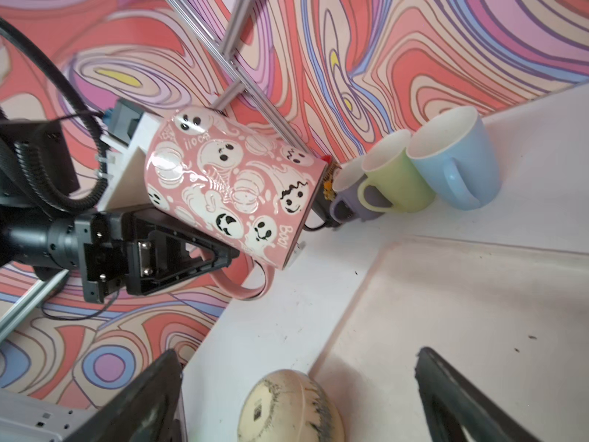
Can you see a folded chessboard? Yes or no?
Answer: No
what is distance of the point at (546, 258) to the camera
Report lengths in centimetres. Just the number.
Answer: 22.9
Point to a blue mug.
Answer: (452, 164)
